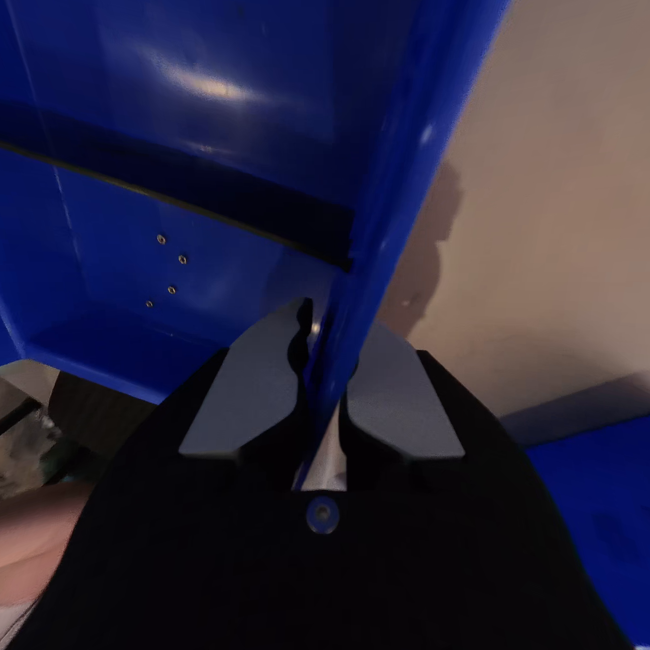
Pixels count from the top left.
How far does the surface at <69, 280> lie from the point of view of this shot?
The surface at <69, 280> has a depth from the camera of 19.7 centimetres.

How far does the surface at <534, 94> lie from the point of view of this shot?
The surface at <534, 94> has a depth from the camera of 10.9 centimetres.

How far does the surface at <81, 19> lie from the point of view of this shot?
The surface at <81, 19> has a depth from the camera of 12.5 centimetres.

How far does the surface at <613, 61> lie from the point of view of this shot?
The surface at <613, 61> has a depth from the camera of 10.0 centimetres.

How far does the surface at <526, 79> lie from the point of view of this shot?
The surface at <526, 79> has a depth from the camera of 10.8 centimetres.

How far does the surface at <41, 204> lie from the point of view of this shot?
The surface at <41, 204> has a depth from the camera of 16.7 centimetres.

